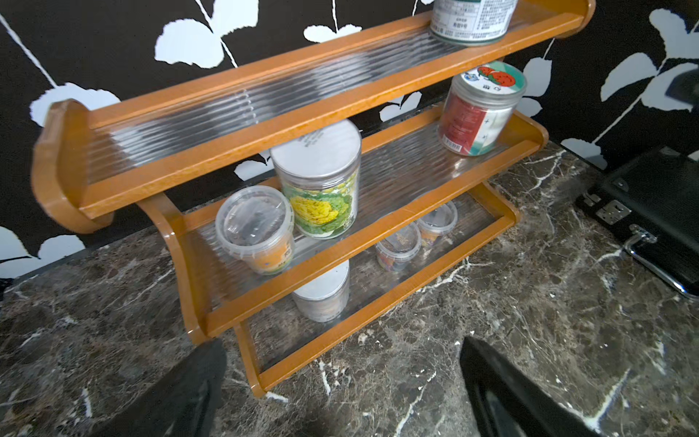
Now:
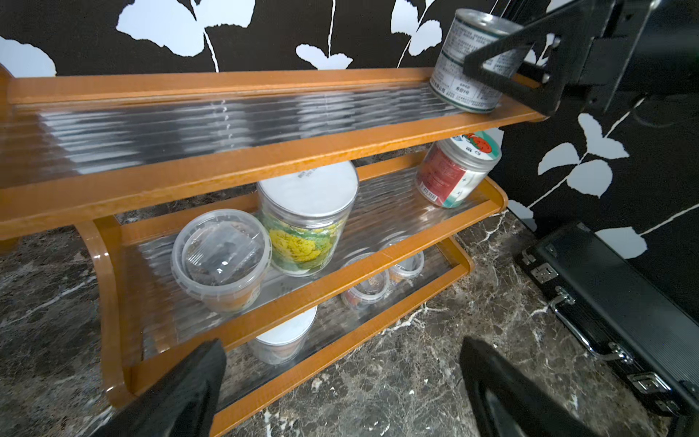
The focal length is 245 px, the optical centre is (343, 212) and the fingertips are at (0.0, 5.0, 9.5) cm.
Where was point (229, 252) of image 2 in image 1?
[258, 220]
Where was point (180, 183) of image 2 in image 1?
[202, 161]
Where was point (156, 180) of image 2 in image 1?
[185, 161]
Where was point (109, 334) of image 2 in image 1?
[185, 293]
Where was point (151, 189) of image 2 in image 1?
[182, 168]
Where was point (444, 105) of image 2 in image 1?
[445, 46]
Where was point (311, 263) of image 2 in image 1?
[333, 224]
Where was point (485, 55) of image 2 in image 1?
out of view
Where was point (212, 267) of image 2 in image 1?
[246, 233]
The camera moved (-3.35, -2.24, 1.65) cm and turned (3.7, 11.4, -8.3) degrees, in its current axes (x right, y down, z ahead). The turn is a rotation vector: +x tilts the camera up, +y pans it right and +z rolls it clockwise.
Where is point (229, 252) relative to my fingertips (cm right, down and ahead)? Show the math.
In image 1: (258, 220)
Lens distortion: small
With the camera's turn undone = (258, 220) rotated by (-3.7, -11.4, 8.3) degrees = (197, 220)
Disparity in x = 197 - 229 = -32 px
Pixels from centre = 197 - 343 = -146 px
Depth = (focal length · move right - pixels from centre · move ahead) / disparity = (245 · (-3.35) - (-146) · 1.65) / (-32) = (-820.75 - (-240.9)) / (-32) = -579.85 / (-32) = 18.1 cm
Right of the camera ≈ -8.4 cm
Down from the camera ≈ 2.8 cm
Offset = (right, down, depth) - fingertips = (-8.4, 2.8, 18.1) - (0.0, 5.0, 9.5) = (-8.4, -2.2, 8.6) cm
Between the fingers? no
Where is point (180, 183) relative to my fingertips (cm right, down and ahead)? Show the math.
In image 1: (202, 161)
Lens distortion: small
With the camera's turn undone = (202, 161) rotated by (-3.7, -11.4, 8.3) degrees = (140, 145)
Disparity in x = 140 - 180 = -40 px
Pixels from centre = 140 - 343 = -203 px
Depth = (focal length · move right - pixels from centre · move ahead) / disparity = (245 · (-3.35) - (-203) · 1.65) / (-40) = (-820.75 - (-334.95)) / (-40) = -485.8 / (-40) = 12.1 cm
Right of the camera = (x - centre x) · depth / focal length = (180 - 343) · 12.1 / 245 = -8.1 cm
Down from the camera = (y - centre y) · depth / focal length = (183 - 212) · 12.1 / 245 = -1.4 cm
Offset = (right, down, depth) - fingertips = (-8.1, -1.4, 12.1) - (0.0, 5.0, 9.5) = (-8.1, -6.4, 2.6) cm
Between the fingers? no
